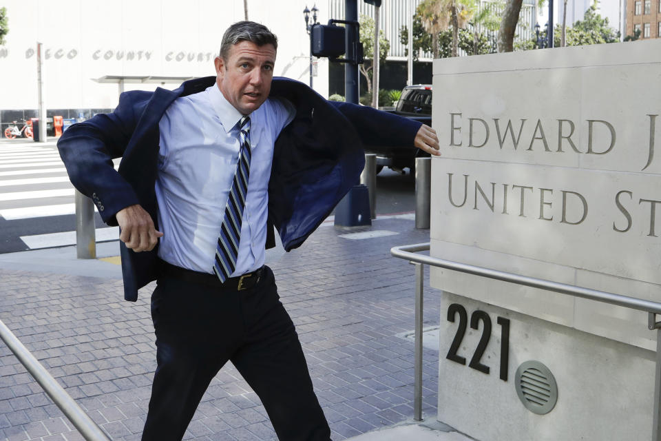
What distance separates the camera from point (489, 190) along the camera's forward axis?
12.6 feet

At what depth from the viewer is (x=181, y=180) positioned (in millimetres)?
2916

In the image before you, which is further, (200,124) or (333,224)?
(333,224)

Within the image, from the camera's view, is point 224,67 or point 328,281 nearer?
point 224,67

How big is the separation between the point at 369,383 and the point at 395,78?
63992mm

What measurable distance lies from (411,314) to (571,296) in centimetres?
311

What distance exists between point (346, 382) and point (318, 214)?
2110 mm

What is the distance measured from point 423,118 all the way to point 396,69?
52.5 m

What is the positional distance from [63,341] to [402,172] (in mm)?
13293

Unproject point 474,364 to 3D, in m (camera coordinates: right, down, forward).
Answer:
(0.74, 0.74, 4.09)

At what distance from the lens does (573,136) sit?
3443mm

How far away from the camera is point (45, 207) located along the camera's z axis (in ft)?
42.7

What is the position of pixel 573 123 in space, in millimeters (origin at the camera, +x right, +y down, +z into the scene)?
(1044, -415, 3439)

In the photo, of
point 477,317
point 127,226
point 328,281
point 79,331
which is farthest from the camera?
point 328,281

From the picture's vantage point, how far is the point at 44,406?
463cm

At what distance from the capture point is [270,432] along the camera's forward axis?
4.27 meters

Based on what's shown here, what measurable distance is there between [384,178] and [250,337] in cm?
1506

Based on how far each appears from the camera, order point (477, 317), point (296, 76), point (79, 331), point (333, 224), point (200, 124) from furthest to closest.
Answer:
point (296, 76) → point (333, 224) → point (79, 331) → point (477, 317) → point (200, 124)

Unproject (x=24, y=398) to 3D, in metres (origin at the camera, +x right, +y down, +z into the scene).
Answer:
(-1.82, 1.06, 4.76)

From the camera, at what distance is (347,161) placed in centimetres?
320

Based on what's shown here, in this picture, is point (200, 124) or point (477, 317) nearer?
point (200, 124)

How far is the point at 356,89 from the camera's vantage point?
10852mm

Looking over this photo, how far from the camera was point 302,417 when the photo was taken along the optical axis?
2.91 meters
